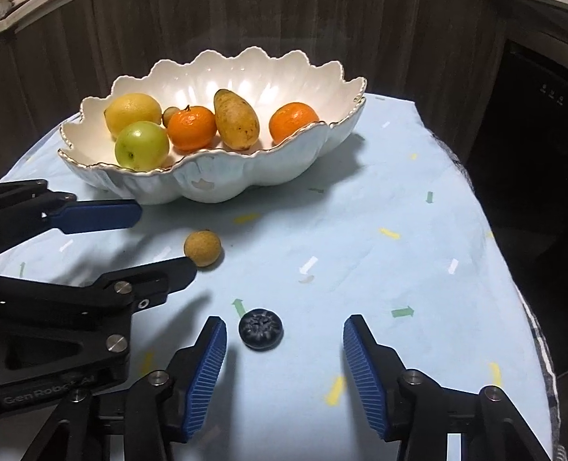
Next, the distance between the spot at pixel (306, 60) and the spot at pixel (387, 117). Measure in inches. 4.7
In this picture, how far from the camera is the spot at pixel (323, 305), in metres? 0.152
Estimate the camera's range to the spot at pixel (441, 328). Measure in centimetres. 13.8
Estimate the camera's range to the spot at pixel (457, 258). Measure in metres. 0.169
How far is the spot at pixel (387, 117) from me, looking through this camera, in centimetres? 31.5
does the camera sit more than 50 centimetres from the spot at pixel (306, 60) no
